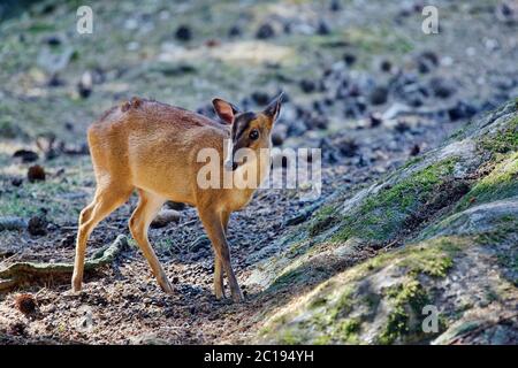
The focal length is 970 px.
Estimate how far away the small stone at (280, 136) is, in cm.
1205.1
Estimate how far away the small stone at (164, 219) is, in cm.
848.4
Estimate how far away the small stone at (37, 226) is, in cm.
838.3
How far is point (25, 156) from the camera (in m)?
11.516
